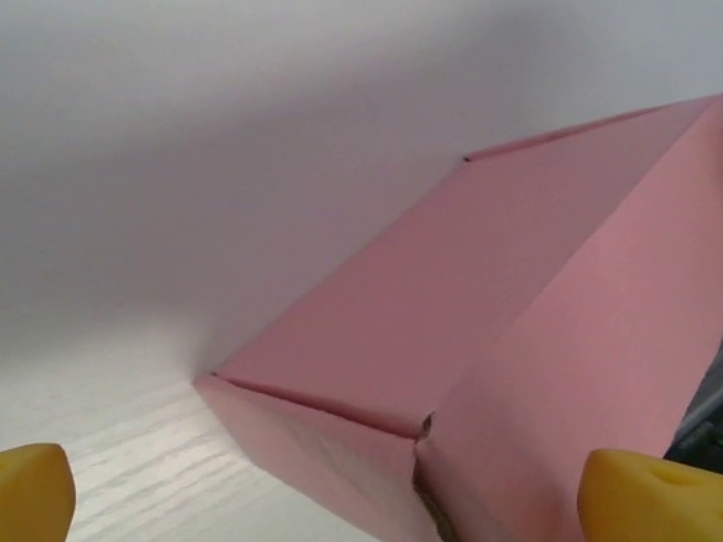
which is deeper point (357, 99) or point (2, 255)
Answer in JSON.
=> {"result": "point (357, 99)"}
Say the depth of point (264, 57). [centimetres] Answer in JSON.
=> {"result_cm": 18.7}
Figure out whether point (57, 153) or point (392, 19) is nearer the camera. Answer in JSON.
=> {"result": "point (57, 153)"}
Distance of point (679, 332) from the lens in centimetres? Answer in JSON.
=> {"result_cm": 13.3}
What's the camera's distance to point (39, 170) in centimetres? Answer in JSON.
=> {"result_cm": 14.5}
